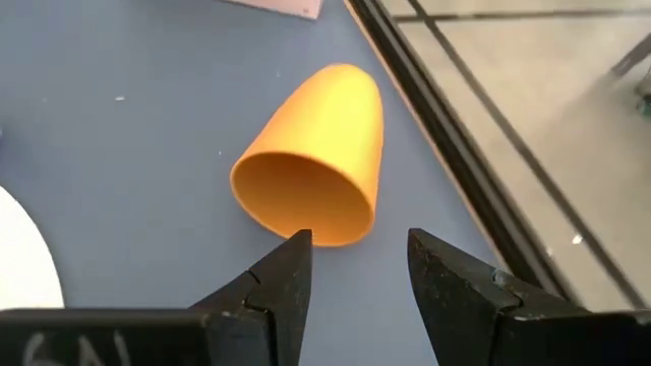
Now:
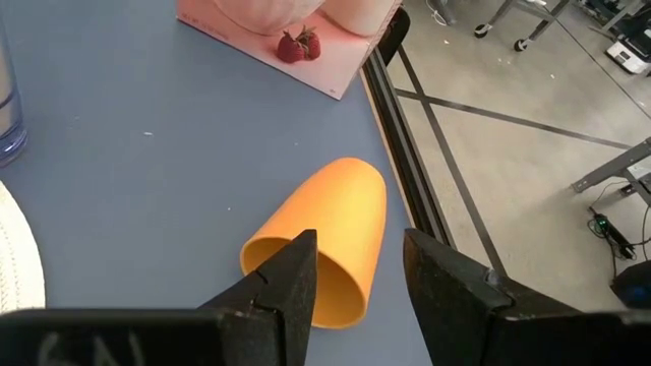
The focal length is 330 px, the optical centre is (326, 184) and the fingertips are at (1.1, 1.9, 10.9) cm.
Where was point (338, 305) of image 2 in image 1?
[340, 220]
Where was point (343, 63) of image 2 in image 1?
out of view
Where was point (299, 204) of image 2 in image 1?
[288, 116]
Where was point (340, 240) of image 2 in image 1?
[336, 146]
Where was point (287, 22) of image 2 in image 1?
out of view
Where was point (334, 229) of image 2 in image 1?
[328, 135]
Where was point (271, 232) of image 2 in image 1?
[259, 148]
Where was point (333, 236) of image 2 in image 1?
[327, 144]
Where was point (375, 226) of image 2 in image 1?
[374, 126]
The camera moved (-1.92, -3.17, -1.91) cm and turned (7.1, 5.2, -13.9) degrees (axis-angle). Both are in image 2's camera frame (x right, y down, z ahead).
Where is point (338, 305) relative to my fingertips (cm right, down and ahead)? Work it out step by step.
Match in image 1: (340, 220)
Lens distortion: small
Corrected for the turn = (340, 220) rotated by (-7.1, -5.2, 13.9) degrees = (296, 261)
Disparity in y = 261 - 305 = -44 px
Pixels from centre = 261 - 184 = 77 px
Depth = (focal length * move down - pixels from centre * move ahead) / disparity = (330 * (-3.17) - 77 * (-1.91)) / (-44) = (-1046.1 - (-147.07)) / (-44) = -899.03 / (-44) = 20.4 cm
Right of the camera = (x - centre x) * depth / focal length = (338 - 326) * 20.4 / 330 = 0.7 cm
Down from the camera = (y - centre y) * depth / focal length = (305 - 184) * 20.4 / 330 = 7.5 cm
From the fingertips = (right, down, depth) - fingertips = (0.7, 7.5, 20.4) - (1.1, 1.9, 10.9) = (-0.4, 5.6, 9.5) cm
If I closed now, would that point be between the fingertips? no
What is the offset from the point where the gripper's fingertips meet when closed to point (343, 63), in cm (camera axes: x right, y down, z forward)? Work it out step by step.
Match in image 1: out of view, so can't triangulate
Depth ~ 32.5 cm
Right of the camera = (x - centre x) * depth / focal length = (343 - 326) * 32.5 / 330 = 1.7 cm
Down from the camera = (y - centre y) * depth / focal length = (63 - 184) * 32.5 / 330 = -11.9 cm
From the fingertips = (right, down, depth) - fingertips = (1.7, -11.9, 32.5) - (1.1, 1.9, 10.9) = (0.6, -13.8, 21.6) cm
If I closed now, would that point be between the fingertips? no
